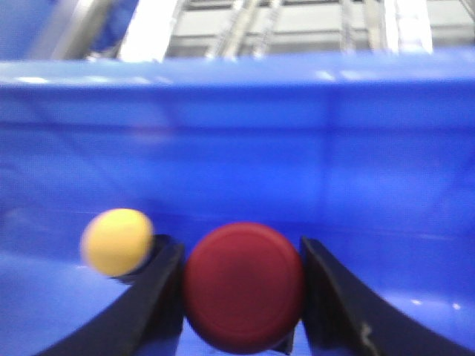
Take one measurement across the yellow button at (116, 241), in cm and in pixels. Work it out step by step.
Physical size: about 3.7 cm
Endpoints: (116, 209), (116, 276)
Size in the image = 276 - 209 = 67 px
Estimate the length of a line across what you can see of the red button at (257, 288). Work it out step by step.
Physical size: about 3.3 cm
Endpoints: (183, 288), (303, 288)
Size in the image = 303 - 183 = 120 px
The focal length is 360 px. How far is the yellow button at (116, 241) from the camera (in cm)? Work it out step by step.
Distance from the camera = focal length * physical size / size in the image = 360 * 3.7 / 67 = 19.9 cm
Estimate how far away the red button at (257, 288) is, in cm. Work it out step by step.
Distance from the camera = focal length * physical size / size in the image = 360 * 3.3 / 120 = 9.9 cm
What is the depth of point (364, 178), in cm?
18.4
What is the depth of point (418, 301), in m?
0.225
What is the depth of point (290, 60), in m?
0.134
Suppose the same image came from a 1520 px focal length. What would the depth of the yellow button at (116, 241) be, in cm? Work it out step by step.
Distance from the camera = focal length * physical size / size in the image = 1520 * 3.7 / 67 = 83.9 cm
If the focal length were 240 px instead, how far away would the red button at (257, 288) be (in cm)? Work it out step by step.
Distance from the camera = focal length * physical size / size in the image = 240 * 3.3 / 120 = 6.6 cm
